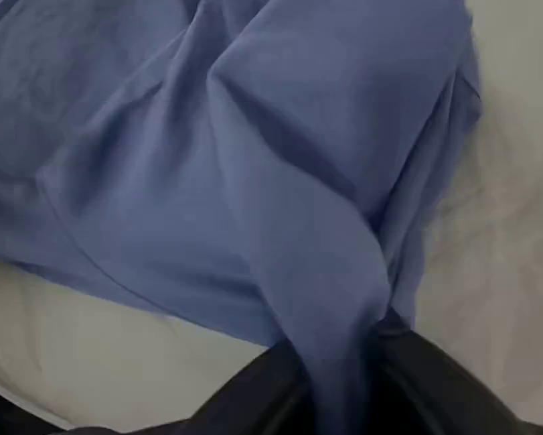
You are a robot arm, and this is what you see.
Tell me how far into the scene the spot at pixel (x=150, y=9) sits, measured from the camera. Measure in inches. 7.9 inches.
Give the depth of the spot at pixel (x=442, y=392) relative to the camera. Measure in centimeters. Maybe 6.6 centimeters.
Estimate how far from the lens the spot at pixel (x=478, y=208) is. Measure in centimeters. About 11.9 centimeters.
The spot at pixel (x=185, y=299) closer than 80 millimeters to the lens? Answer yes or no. no
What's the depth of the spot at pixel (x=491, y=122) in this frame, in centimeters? 12.2 centimeters or so.
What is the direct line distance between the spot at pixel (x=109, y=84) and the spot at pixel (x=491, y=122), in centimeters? Close to 19.9 centimeters.
